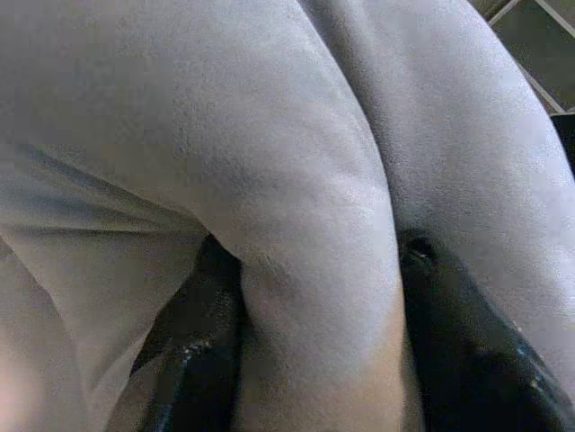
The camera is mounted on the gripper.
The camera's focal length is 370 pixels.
The surface at (205, 161) and the surface at (361, 243) sit about 0.031 m from each other.
In the real scene, the surface at (116, 140) and the surface at (498, 257) are separated by 0.085 m, point to point.
From where the picture was taken, the surface at (361, 243) is about 0.065 m away.
The image puts the surface at (347, 112) at a depth of 0.072 m.
The estimated depth of the surface at (274, 322) from the camera is 0.063 m.
The surface at (498, 257) sits 0.085 m from the camera.
The surface at (274, 322) and the surface at (347, 112) are 0.042 m apart.
